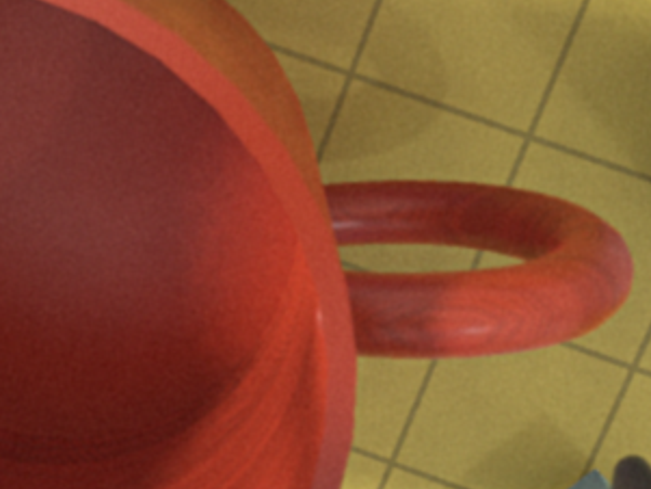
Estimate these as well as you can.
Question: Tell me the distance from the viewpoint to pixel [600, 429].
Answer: 0.227 m

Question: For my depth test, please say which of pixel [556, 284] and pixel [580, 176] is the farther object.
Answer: pixel [580, 176]

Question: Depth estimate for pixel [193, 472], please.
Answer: 0.188 m

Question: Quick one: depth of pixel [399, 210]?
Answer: 0.189 m

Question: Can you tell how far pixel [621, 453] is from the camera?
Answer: 0.228 m

